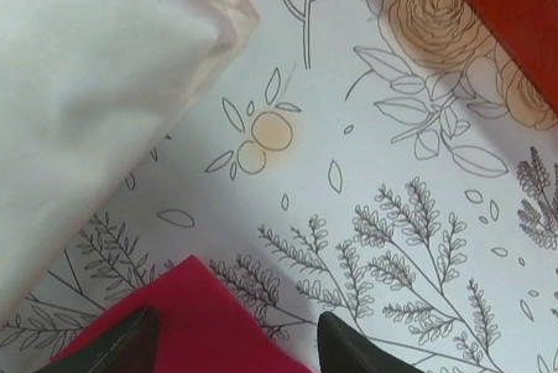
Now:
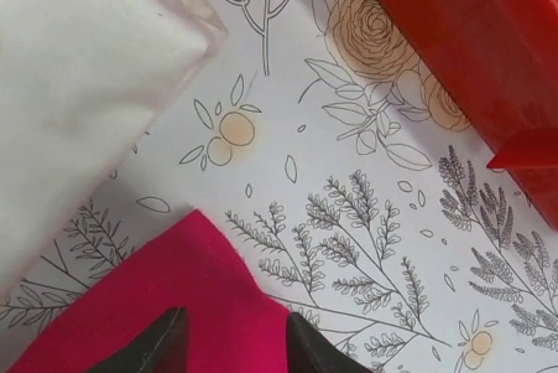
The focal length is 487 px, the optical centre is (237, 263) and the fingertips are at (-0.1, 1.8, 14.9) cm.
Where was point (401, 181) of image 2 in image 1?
[469, 190]
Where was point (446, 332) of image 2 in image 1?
[520, 368]
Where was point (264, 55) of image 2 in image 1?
[304, 44]
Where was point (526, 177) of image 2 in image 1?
out of view
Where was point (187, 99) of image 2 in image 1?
[214, 98]
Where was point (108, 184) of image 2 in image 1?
[126, 195]
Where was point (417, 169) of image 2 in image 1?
[490, 175]
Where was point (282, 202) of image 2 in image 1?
[324, 215]
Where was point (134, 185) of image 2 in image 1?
[154, 196]
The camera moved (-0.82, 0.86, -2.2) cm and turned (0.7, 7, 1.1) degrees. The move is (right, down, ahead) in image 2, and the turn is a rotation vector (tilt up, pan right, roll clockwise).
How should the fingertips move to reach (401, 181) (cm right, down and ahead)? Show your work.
Match in image 1: (469, 190)
Lens distortion: small
Without the rotation = (469, 190) rotated by (-0.7, -7, -1.1) degrees = (398, 196)
Disparity in y = 196 − 181 = 15 px
Pixels from centre = 196 − 263 = -67 px
Depth = (focal length × move down − pixels from centre × move ahead) / disparity = (487 × 0.86 − (-67) × (-2.2)) / 15 = (418.82 − 147.4) / 15 = 271.42 / 15 = 18.1 cm
Right of the camera = (x − centre x) × depth / focal length = (401 − 237) × 18.1 / 487 = 6.1 cm
Down from the camera = (y − centre y) × depth / focal length = (181 − 263) × 18.1 / 487 = -3.0 cm
Offset = (right, down, depth) − fingertips = (6.1, -3.0, 18.1) − (-0.1, 1.8, 14.9) = (6.2, -4.8, 3.2) cm
Between the fingers? no
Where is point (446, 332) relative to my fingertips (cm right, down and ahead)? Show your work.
Match in image 1: (520, 368)
Lens distortion: small
Without the rotation = (520, 368) rotated by (-0.7, -7, -1.1) degrees = (448, 363)
Disparity in y = 363 − 332 = 31 px
Pixels from centre = 363 − 263 = 100 px
Depth = (focal length × move down − pixels from centre × move ahead) / disparity = (487 × 0.86 − 100 × (-2.2)) / 31 = (418.82 − (-220)) / 31 = 638.82 / 31 = 20.6 cm
Right of the camera = (x − centre x) × depth / focal length = (446 − 237) × 20.6 / 487 = 8.8 cm
Down from the camera = (y − centre y) × depth / focal length = (332 − 263) × 20.6 / 487 = 2.9 cm
Offset = (right, down, depth) − fingertips = (8.8, 2.9, 20.6) − (-0.1, 1.8, 14.9) = (8.9, 1.1, 5.7) cm
Between the fingers? no
